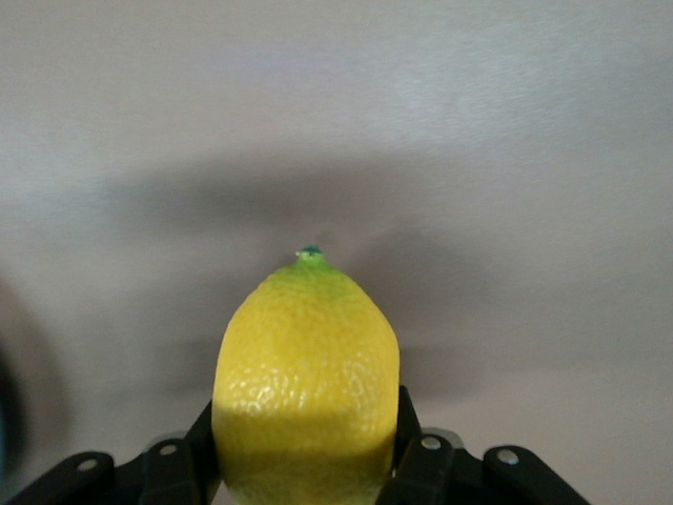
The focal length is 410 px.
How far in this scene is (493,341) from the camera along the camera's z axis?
183 mm

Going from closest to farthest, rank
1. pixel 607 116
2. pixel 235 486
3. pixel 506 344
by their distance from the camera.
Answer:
pixel 235 486 < pixel 607 116 < pixel 506 344

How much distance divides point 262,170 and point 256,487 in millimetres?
116

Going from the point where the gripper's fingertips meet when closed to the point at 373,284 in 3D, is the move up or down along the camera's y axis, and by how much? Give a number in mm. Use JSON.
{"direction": "up", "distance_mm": 46}

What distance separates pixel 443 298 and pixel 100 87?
16.9 cm

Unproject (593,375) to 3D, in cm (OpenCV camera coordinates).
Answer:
(11.6, 5.5, 18.4)

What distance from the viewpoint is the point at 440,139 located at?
162 millimetres

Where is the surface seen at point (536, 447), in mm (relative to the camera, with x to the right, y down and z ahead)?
(96, 94, 195)

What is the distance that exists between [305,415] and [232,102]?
12.4cm

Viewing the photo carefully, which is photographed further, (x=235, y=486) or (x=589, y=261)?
(x=589, y=261)

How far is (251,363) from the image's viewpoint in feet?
0.362

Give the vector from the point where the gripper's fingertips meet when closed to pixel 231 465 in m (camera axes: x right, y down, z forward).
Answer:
(-0.019, -0.001, -0.052)

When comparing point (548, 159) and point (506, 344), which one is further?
point (506, 344)

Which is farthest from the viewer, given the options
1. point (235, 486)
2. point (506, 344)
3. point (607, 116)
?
point (506, 344)

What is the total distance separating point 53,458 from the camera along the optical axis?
0.217 meters

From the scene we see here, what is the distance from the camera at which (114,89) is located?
166 mm

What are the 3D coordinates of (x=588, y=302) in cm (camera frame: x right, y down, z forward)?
(10.8, 2.1, 17.5)

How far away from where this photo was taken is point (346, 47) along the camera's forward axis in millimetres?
156

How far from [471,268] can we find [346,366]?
0.089m

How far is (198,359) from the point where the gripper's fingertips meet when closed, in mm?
66

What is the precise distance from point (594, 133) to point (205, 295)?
0.176 m

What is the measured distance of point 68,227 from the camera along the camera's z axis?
0.183m

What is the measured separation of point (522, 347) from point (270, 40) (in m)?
0.168

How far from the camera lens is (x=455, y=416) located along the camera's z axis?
194 mm

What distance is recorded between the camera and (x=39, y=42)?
0.163 meters

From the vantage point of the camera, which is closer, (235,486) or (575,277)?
(235,486)

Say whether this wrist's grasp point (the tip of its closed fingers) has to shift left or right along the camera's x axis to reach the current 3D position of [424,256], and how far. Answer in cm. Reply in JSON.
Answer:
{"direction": "right", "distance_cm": 4.7}
